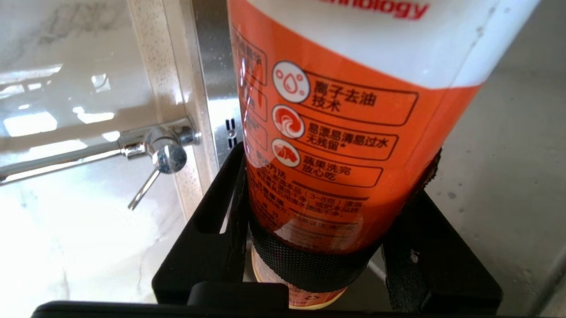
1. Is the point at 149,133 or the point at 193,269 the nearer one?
the point at 193,269
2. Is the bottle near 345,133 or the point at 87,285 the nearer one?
the bottle near 345,133
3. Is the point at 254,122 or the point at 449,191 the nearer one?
the point at 254,122
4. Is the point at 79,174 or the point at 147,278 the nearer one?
the point at 79,174
